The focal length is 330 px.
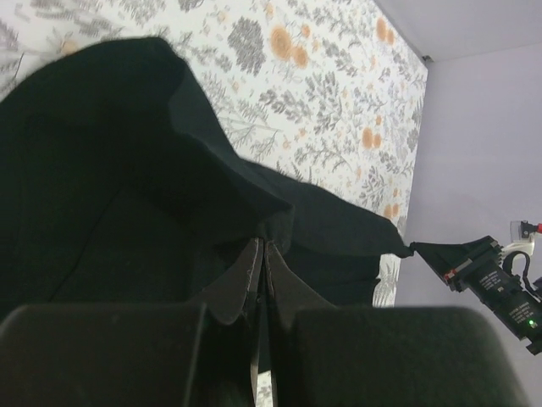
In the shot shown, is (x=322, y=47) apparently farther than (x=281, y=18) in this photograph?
Yes

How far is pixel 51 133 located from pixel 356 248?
1.386ft

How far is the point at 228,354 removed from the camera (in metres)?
0.050

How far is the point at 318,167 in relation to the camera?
505 mm

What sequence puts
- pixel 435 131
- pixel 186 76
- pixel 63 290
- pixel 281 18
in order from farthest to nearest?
pixel 435 131 > pixel 281 18 > pixel 186 76 > pixel 63 290

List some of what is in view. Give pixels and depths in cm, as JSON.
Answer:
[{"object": "black cloth", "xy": [128, 169], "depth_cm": 28.5}]

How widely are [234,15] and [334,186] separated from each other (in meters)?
0.292

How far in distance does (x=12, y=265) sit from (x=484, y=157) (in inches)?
32.88

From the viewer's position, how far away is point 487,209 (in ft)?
2.316

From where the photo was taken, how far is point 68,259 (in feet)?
0.859

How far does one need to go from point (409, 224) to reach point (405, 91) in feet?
1.020

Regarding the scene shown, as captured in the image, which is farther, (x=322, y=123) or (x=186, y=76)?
(x=322, y=123)

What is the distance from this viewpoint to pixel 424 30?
692 mm

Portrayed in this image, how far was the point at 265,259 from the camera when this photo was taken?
11.6 centimetres

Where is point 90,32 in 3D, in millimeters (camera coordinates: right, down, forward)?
(-140, -140, 264)

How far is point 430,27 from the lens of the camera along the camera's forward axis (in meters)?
0.675

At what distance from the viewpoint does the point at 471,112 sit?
748mm

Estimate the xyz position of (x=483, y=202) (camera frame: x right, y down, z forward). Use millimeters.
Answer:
(474, -10, 712)
